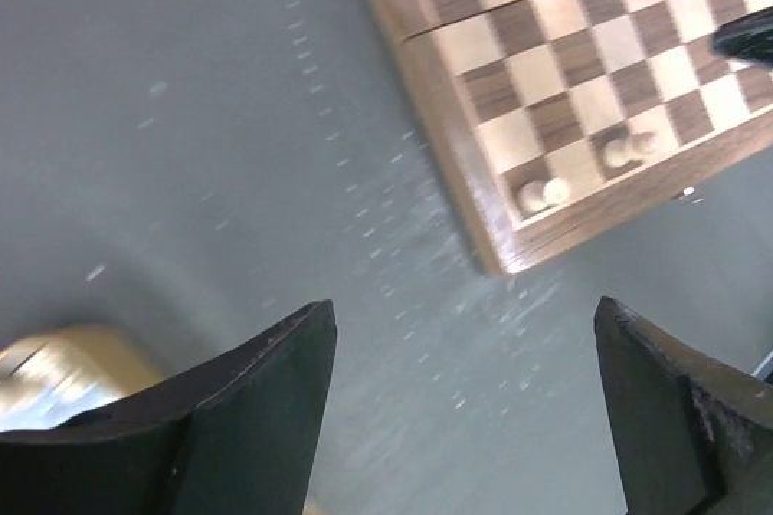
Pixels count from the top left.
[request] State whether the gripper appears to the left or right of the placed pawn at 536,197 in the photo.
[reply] Left
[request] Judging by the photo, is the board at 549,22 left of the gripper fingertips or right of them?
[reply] Right
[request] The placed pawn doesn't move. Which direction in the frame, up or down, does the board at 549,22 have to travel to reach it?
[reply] Down
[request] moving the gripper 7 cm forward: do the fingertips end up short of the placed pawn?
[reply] Yes
